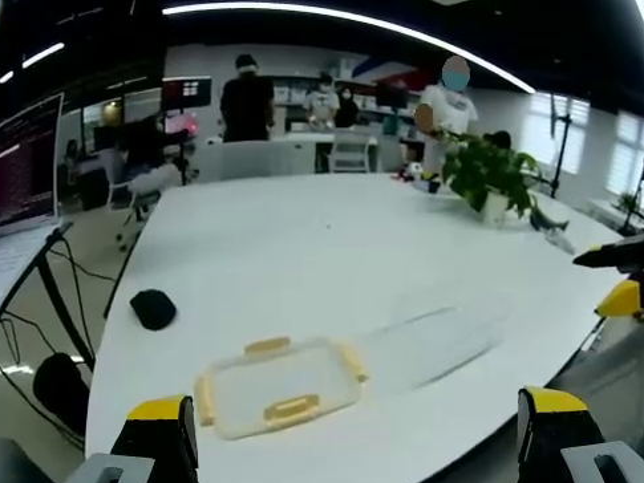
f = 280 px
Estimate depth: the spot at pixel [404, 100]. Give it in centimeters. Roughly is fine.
387cm
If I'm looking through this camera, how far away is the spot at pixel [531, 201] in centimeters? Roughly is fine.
75cm
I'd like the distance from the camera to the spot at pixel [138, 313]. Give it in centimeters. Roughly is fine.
36cm
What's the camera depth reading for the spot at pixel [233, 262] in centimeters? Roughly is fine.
56cm
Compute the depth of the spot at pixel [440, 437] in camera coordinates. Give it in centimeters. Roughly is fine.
23cm
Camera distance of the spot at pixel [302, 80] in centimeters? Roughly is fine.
442cm
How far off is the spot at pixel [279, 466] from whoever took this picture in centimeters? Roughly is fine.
21cm
